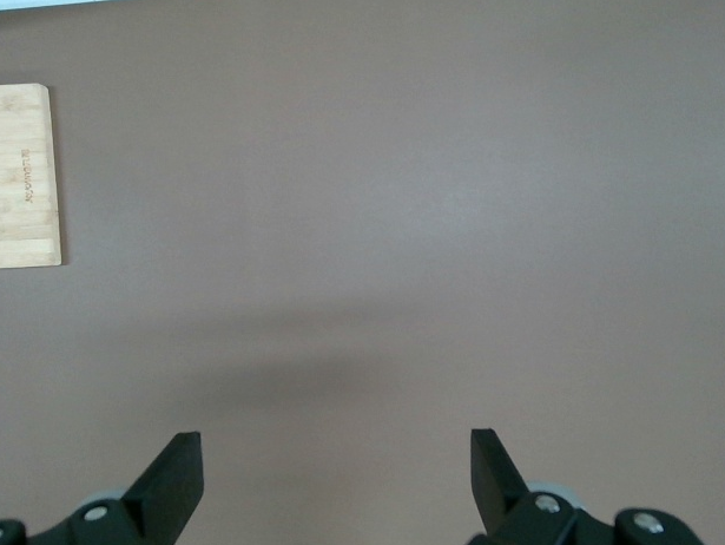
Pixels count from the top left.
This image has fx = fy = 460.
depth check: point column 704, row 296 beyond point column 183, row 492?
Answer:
yes
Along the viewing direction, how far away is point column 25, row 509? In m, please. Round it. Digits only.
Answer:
0.64
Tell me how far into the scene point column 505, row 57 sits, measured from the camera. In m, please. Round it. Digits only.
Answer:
0.58
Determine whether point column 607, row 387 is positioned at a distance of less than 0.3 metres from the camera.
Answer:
no
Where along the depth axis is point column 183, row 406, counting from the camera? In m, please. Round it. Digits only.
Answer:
0.62
